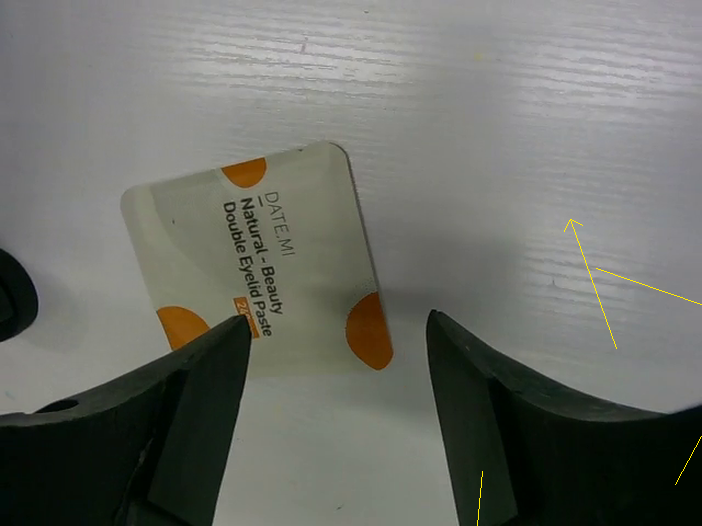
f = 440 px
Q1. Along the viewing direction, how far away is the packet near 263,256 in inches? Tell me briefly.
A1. Somewhere near 7.3 inches.

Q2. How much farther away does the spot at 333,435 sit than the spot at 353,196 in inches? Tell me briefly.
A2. Approximately 1.7 inches.

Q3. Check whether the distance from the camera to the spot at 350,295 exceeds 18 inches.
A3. no

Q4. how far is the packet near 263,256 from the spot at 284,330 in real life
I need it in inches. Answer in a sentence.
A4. I get 1.4 inches.

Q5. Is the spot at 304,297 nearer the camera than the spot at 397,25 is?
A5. no

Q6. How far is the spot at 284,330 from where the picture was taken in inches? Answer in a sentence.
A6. The spot at 284,330 sits about 7.7 inches away.

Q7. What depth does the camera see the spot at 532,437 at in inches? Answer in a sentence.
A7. It's about 2.5 inches away.

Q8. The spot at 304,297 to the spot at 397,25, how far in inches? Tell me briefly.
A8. Estimated: 4.3 inches.

